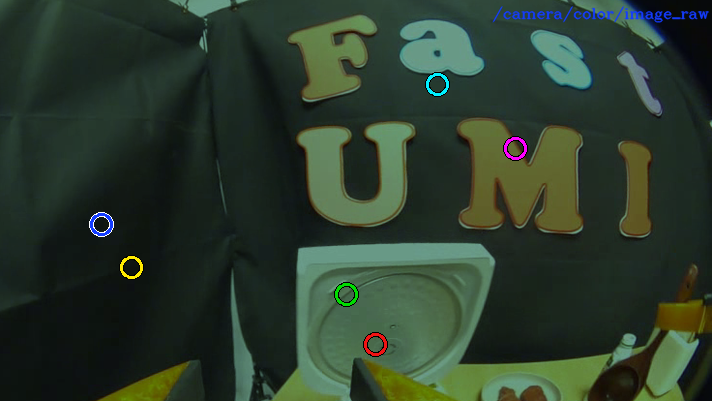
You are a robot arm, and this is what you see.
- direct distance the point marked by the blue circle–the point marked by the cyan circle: 91.3 cm.
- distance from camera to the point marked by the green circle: 33.5 cm.
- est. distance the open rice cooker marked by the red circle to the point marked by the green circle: 10.0 cm.
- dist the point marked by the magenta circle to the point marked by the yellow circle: 99.8 cm.
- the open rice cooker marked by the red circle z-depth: 36.2 cm.
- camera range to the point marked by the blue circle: 48.0 cm.
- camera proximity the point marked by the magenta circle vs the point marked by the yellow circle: The point marked by the yellow circle.
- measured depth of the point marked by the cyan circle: 78.4 cm.
